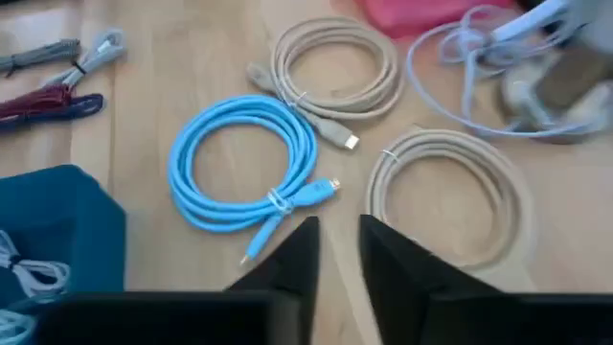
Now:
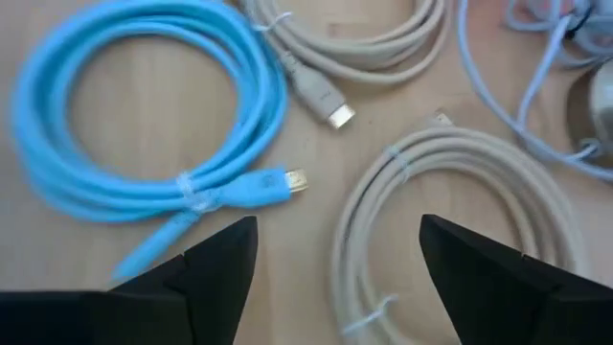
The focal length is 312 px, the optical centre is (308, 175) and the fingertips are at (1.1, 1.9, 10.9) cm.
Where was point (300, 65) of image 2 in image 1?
[319, 119]
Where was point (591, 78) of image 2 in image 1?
[503, 80]
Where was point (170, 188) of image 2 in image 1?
[264, 201]
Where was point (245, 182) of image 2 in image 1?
[305, 190]
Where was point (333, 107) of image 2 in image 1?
[345, 138]
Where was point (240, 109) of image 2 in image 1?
[291, 153]
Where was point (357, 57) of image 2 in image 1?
[353, 105]
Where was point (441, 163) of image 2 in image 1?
[420, 153]
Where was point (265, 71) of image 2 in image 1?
[301, 127]
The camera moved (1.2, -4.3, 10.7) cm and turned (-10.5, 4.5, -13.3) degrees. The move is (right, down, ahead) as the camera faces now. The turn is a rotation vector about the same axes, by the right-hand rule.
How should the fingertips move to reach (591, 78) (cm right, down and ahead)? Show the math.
Same point in image 1: (503, 80)
Lens distortion: small
Without the rotation = (503, 80) rotated by (10.5, -4.5, 13.3) degrees = (504, 67)
Disparity in x = 504 − 591 = -87 px
Pixels from centre = 504 − 308 = 196 px
Depth = (focal length × move right − pixels from centre × move ahead) ÷ disparity = (312 × 1.2 − 196 × 10.7) ÷ (-87) = (374.4 − 2097.2) ÷ (-87) = -1722.8 ÷ (-87) = 19.8 cm
Right of the camera ≈ 18.2 cm
Down from the camera ≈ -6.3 cm
From the fingertips = (right, down, depth) − fingertips = (18.2, -6.3, 19.8) − (1.1, 1.9, 10.9) = (17.1, -8.2, 8.9) cm
Between the fingers? no
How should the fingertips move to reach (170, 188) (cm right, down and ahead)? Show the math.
Same point in image 1: (264, 201)
Lens distortion: small
Without the rotation = (264, 201) rotated by (10.5, -4.5, 13.3) degrees = (240, 130)
Disparity in x = 240 − 170 = 70 px
Pixels from centre = 240 − 308 = -68 px
Depth = (focal length × move right − pixels from centre × move ahead) ÷ disparity = (312 × 1.2 − (-68) × 10.7) ÷ 70 = (374.4 − (-727.6)) ÷ 70 = 1102 ÷ 70 = 15.7 cm
Right of the camera = (x − centre x) × depth ÷ focal length = (170 − 308) × 15.7 ÷ 312 = -6.9 cm
Down from the camera = (y − centre y) × depth ÷ focal length = (188 − 175) × 15.7 ÷ 312 = 0.7 cm
From the fingertips = (right, down, depth) − fingertips = (-6.9, 0.7, 15.7) − (1.1, 1.9, 10.9) = (-8.0, -1.2, 4.8) cm
Between the fingers? no
